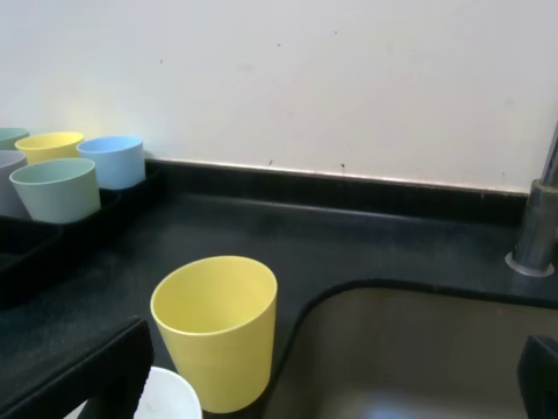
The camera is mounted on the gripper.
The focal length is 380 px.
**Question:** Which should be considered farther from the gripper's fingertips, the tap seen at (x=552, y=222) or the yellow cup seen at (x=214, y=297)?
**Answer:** tap

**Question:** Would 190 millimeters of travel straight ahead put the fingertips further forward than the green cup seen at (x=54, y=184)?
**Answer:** no

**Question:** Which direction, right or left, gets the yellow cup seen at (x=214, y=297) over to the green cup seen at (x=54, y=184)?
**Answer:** left

